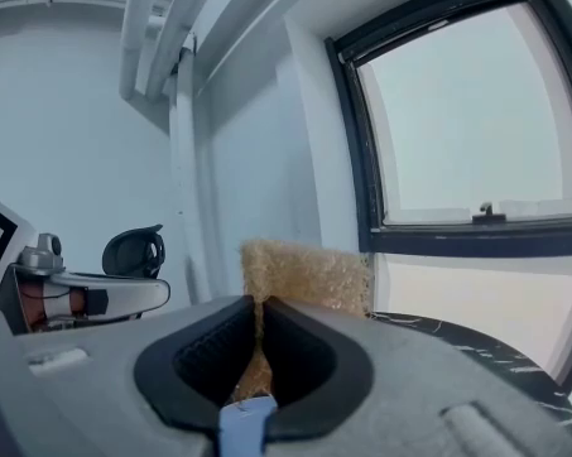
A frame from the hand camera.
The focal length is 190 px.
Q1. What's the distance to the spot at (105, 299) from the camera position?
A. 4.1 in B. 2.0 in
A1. A

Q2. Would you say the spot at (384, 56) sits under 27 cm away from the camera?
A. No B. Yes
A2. A

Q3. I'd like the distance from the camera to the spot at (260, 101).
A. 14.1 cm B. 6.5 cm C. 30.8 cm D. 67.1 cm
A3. D

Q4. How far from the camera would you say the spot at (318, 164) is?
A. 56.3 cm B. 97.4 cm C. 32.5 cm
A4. A

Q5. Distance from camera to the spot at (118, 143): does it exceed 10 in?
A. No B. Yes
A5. B

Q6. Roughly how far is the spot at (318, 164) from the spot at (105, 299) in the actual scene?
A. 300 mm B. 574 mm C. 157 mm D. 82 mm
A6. B

